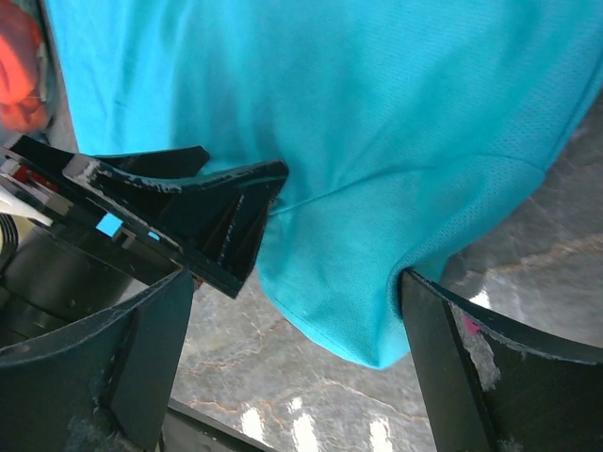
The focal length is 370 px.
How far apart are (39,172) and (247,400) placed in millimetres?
236

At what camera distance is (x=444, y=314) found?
0.104m

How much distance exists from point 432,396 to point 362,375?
11.2 centimetres

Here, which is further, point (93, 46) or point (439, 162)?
point (93, 46)

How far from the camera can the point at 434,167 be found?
168 mm

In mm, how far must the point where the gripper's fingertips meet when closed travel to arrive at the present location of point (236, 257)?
62

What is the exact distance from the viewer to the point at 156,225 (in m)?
0.153

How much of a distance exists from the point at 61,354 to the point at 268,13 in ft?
0.720

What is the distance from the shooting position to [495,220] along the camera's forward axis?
147mm

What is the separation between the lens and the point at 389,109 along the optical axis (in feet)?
0.585

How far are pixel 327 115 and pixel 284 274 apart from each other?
10.4 centimetres

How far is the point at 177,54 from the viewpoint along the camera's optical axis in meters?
0.298

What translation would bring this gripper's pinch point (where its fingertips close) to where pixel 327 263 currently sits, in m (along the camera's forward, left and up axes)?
(0.069, -0.018, -0.001)

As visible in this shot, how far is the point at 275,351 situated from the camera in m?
0.275

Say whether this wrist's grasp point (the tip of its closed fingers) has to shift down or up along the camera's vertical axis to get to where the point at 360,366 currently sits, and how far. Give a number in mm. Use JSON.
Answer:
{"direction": "down", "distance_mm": 63}

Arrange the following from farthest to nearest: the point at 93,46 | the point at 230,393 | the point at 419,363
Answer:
the point at 93,46, the point at 230,393, the point at 419,363

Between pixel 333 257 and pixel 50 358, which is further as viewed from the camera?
pixel 333 257

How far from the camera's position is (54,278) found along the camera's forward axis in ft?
0.562

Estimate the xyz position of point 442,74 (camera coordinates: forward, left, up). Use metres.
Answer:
(0.159, -0.062, 0.066)

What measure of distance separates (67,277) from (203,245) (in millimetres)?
64

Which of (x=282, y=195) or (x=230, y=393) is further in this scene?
(x=230, y=393)

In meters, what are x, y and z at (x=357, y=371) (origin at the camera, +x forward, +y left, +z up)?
(0.222, -0.035, -0.087)

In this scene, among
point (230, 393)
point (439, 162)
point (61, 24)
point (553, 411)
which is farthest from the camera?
point (61, 24)

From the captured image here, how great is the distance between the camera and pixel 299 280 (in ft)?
0.766

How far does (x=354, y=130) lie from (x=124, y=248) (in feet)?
0.428

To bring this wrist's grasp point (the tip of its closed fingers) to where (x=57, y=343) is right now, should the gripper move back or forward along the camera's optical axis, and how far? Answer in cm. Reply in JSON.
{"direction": "back", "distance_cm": 7.0}

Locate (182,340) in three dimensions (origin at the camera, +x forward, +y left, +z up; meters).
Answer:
(0.137, 0.044, -0.042)
